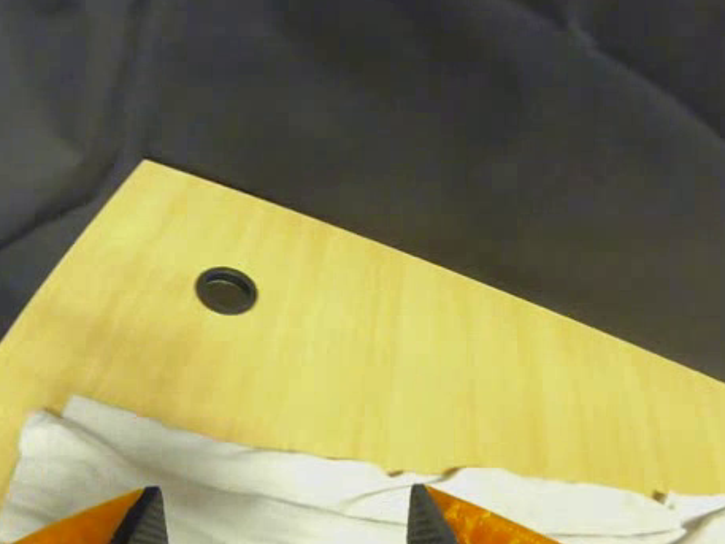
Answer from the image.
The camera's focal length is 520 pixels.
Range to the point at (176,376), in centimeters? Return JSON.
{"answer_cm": 35.5}
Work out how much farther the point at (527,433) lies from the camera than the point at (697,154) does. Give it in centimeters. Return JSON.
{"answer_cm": 8.0}
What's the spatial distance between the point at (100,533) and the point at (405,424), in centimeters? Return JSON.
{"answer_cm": 33.8}
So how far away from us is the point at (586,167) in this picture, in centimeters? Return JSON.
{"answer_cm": 43.5}
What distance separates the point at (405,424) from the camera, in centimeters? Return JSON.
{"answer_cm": 41.2}
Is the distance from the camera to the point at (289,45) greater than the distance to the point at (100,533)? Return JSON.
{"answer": true}
